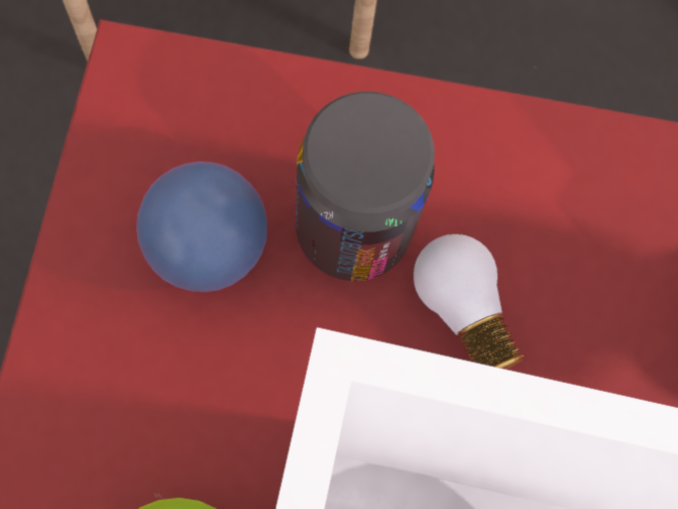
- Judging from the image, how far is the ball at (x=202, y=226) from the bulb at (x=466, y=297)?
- About 13.6 cm
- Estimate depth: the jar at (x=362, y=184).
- About 43.6 cm
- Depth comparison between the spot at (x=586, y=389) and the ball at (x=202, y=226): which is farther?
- The ball at (x=202, y=226)
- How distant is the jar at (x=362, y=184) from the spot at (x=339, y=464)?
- About 15.4 cm
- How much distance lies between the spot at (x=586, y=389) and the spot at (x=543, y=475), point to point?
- About 11.5 cm
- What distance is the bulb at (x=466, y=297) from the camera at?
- About 49.8 cm
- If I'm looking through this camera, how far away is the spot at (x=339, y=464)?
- About 50.5 cm
